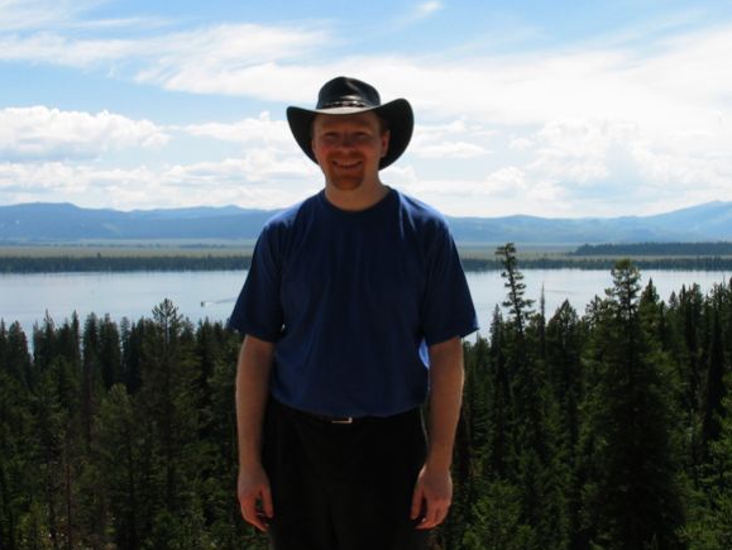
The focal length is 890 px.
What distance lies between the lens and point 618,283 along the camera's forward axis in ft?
77.9

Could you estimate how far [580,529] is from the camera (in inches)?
1136

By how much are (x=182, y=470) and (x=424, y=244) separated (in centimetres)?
3754

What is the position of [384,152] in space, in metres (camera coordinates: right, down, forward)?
(0.08, -0.55, 3.97)

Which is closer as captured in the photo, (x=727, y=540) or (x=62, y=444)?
(x=727, y=540)

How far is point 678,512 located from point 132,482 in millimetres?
25585

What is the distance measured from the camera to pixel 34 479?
4973cm

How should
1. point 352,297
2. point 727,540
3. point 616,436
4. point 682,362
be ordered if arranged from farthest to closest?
1. point 682,362
2. point 616,436
3. point 727,540
4. point 352,297

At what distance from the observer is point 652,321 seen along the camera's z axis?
24.6 meters

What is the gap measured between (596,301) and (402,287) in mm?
24337

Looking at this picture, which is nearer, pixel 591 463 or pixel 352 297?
pixel 352 297

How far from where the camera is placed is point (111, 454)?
1653 inches

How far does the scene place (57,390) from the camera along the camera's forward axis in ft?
220

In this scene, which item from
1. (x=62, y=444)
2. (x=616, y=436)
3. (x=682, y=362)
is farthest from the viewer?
(x=682, y=362)

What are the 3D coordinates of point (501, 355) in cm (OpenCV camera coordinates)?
(663, 396, 4387)

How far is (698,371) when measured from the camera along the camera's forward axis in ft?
208

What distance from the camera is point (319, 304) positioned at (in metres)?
3.80

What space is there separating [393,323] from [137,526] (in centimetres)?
3831

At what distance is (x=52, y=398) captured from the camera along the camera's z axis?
60.8 m

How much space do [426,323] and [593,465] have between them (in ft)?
67.8

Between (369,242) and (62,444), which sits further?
(62,444)

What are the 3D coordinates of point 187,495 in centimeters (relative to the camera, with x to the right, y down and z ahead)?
(-749, 924, 3818)

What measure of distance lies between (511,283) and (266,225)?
3149cm
